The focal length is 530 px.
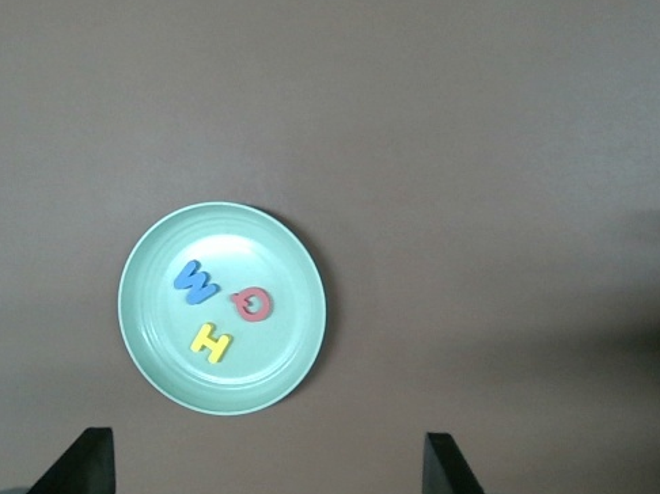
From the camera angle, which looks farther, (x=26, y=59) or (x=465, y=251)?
(x=26, y=59)

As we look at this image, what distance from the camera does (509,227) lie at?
47.8cm

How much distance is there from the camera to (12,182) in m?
0.525

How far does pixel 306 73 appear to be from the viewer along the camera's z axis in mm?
490

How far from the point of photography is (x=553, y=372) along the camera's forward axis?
1.576 feet

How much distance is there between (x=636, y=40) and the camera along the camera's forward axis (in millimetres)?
460

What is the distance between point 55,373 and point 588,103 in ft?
1.888

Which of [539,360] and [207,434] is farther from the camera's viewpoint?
[207,434]

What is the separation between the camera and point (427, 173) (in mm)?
483

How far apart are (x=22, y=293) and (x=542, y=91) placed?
0.542 meters

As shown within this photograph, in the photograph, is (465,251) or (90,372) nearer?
(465,251)

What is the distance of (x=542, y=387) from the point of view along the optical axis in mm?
482

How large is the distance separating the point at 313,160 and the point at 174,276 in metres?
0.174

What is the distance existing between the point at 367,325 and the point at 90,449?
14.90 inches

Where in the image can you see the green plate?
(270, 350)

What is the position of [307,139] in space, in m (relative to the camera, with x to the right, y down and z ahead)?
(-0.021, -0.100, 0.493)

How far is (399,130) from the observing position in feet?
1.586

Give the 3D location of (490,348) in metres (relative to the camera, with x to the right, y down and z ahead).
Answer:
(0.146, 0.092, 0.485)
